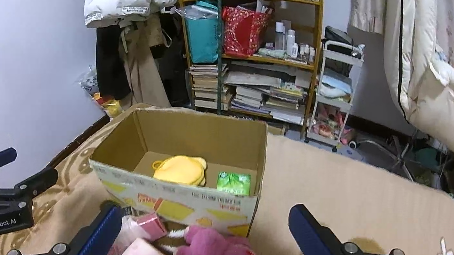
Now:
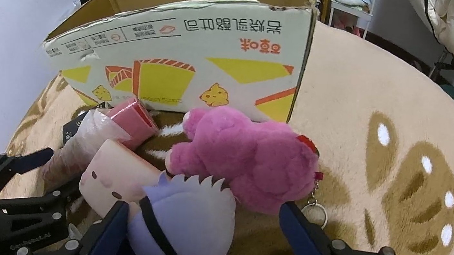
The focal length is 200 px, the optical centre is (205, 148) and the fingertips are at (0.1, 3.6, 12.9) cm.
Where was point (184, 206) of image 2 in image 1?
out of view
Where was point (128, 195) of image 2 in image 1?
out of view
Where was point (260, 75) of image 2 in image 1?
[230, 218]
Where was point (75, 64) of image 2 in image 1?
[115, 182]
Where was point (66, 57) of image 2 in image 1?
[109, 177]
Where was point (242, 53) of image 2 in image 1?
[220, 209]
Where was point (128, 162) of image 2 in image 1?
[154, 254]
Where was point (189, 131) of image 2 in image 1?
[188, 239]
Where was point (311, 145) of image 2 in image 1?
out of view
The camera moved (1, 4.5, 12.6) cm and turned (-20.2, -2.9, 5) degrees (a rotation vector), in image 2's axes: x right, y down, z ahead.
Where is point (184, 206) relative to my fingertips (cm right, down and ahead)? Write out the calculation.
Match in image 1: out of view, so can't triangulate
Depth by eye ≈ 10.0 cm
Right of the camera = (x − centre x) × depth ÷ focal length = (184 − 205) × 10.0 ÷ 200 = -1.1 cm
Down from the camera = (y − centre y) × depth ÷ focal length = (206 − 148) × 10.0 ÷ 200 = 2.9 cm
Offset = (right, down, depth) − fingertips = (-1.1, 2.9, 10.0) − (0.1, 3.6, 12.9) = (-1.2, -0.7, -2.9) cm
Between the fingers? maybe
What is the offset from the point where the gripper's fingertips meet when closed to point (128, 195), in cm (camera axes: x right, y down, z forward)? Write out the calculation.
Match in image 1: out of view, so can't triangulate
Depth by eye ≈ 12.1 cm
Right of the camera ≈ -5.0 cm
Down from the camera ≈ 3.1 cm
Offset = (right, down, depth) − fingertips = (-5.0, 3.1, 12.1) − (0.1, 3.6, 12.9) = (-5.1, -0.5, -0.8) cm
Between the fingers? no
